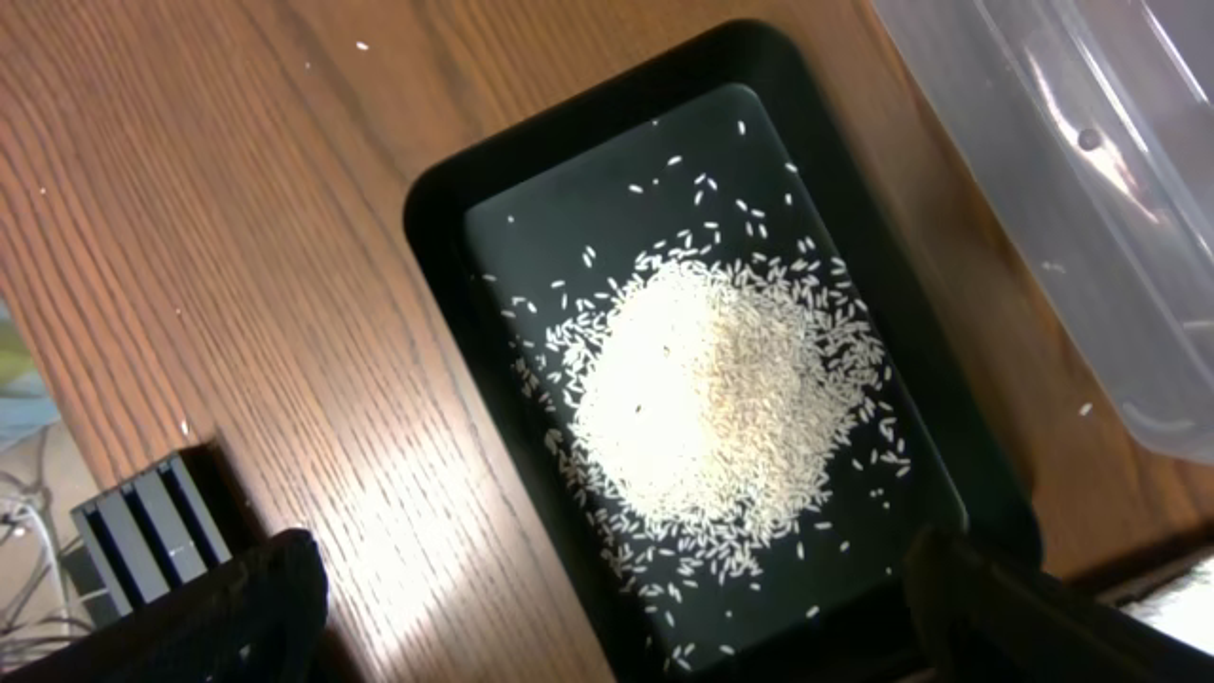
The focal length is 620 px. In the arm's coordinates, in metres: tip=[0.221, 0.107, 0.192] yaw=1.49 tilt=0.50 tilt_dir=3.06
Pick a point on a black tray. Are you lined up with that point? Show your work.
Black tray: pixel (524, 200)
Where the gripper would land: (610, 434)
Error right in the picture ≈ -0.042 m
Error up in the picture ≈ 0.112 m
Picture right, in the arm's axes = (cos(yaw), sin(yaw)) = (cos(1.49), sin(1.49)) = (0.081, 0.997)
Picture up, in the arm's axes = (-sin(yaw), cos(yaw)) = (-0.997, 0.081)
Move = error right × picture right + error up × picture up = -0.042 × (0.081, 0.997) + 0.112 × (-0.997, 0.081) = (-0.115, -0.033) m
Target = tip + move = (0.221, 0.107) + (-0.115, -0.033) = (0.106, 0.074) m
Length of the move = √((-0.115)² + (-0.033)²) = 0.120 m
Lined up (within 0.02 m)? 0.120 ≥ 0.02, so no
